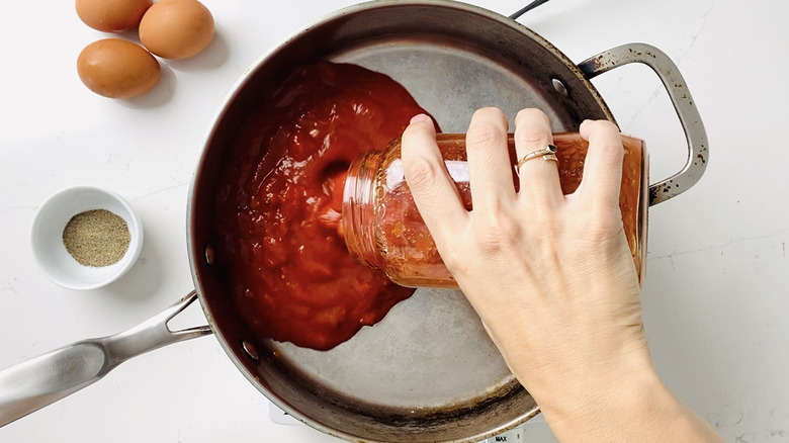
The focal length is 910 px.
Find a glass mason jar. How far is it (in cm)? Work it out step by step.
Pixel: (405, 230)
Opposite edges: (341, 220), (647, 181)
Size in the image = √((647 − 341)² + (220 − 181)²) = 308 px
True size ≈ 17.2 cm
Depth = focal length × true size / size in the image = 910 × 17.2 / 308 = 50.8 cm
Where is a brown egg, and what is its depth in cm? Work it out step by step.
Pixel: (117, 69)
Opposite edges: (77, 62), (160, 75)
Size in the image = √((160 − 77)² + (75 − 62)²) = 84 px
True size ≈ 5.5 cm
Depth = focal length × true size / size in the image = 910 × 5.5 / 84 = 59.6 cm
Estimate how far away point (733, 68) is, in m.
0.635
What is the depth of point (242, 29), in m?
0.626
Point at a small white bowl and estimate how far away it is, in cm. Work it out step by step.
Pixel: (57, 248)
Opposite edges: (33, 255), (136, 214)
Size in the image = √((136 − 33)² + (255 − 214)²) = 111 px
True size ≈ 7.4 cm
Depth = focal length × true size / size in the image = 910 × 7.4 / 111 = 60.7 cm
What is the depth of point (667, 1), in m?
0.630
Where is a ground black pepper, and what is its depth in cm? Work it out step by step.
Pixel: (96, 238)
Opposite edges: (63, 236), (130, 239)
Size in the image = √((130 − 63)² + (239 − 236)²) = 67 px
True size ≈ 4.6 cm
Depth = focal length × true size / size in the image = 910 × 4.6 / 67 = 62.5 cm
